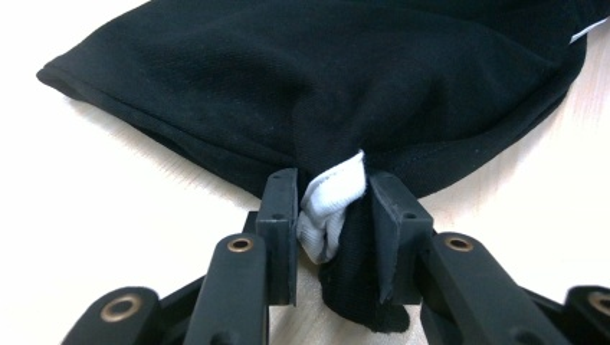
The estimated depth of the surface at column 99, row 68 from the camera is 15.6 cm.
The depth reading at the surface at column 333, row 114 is 13.3 cm.
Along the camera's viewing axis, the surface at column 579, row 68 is 17.8 cm out.
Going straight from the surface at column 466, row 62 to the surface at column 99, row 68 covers 18.5 cm.
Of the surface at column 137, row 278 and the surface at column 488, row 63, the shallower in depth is the surface at column 137, row 278.
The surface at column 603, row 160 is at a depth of 15.7 cm.
